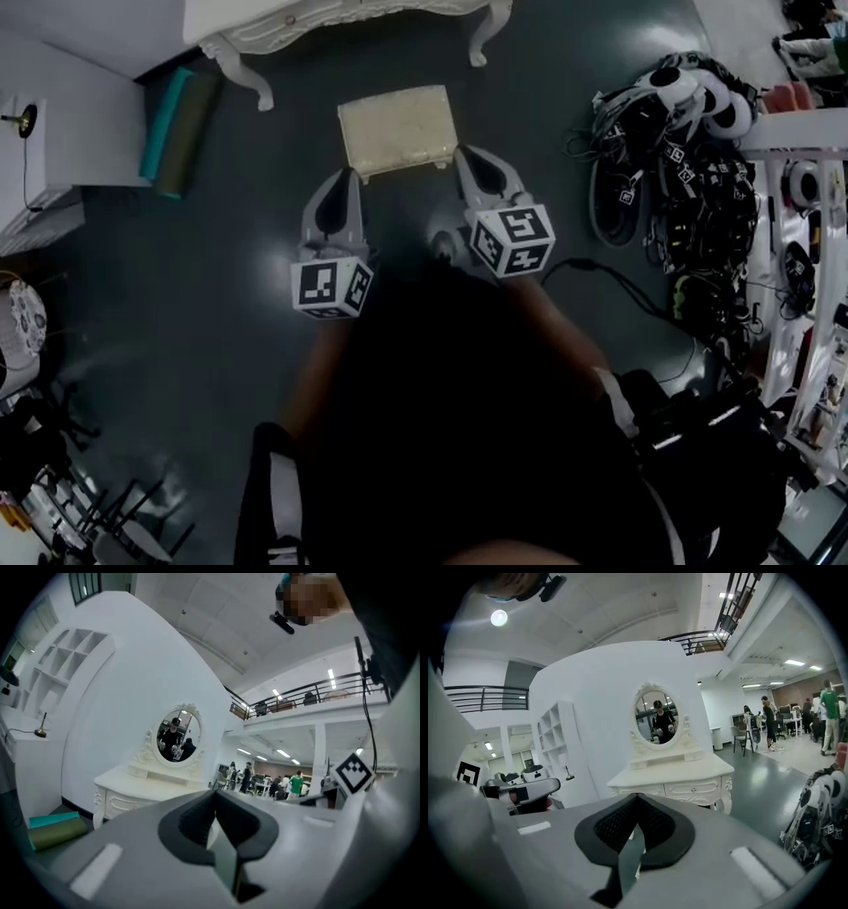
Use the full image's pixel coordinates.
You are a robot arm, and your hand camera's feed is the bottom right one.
The camera depth at the table @ x=677, y=776 is 25.3 in.
The camera depth at the surface at x=684, y=764 is 31.5 in.
The camera depth at the surface at x=707, y=778 is 21.3 in.
The camera depth at the surface at x=576, y=716 is 51.9 in.
The camera depth at the surface at x=573, y=674 is 48.3 in.
The camera depth at the surface at x=579, y=761 is 51.7 in.
